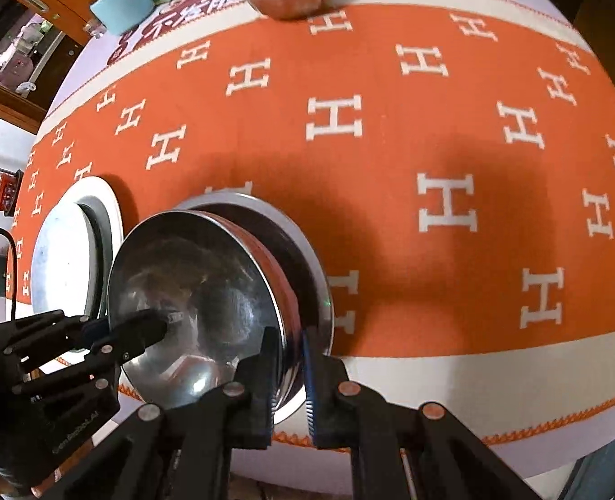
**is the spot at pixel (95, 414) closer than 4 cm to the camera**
Nope.

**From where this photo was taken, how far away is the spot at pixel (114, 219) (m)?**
About 0.220 m.

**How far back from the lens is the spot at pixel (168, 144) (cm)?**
About 24.1 cm.

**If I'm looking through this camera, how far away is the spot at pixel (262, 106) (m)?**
About 0.224 m.

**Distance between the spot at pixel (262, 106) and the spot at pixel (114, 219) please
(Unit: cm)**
About 17.8 cm.

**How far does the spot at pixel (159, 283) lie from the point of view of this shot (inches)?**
About 5.8 in.

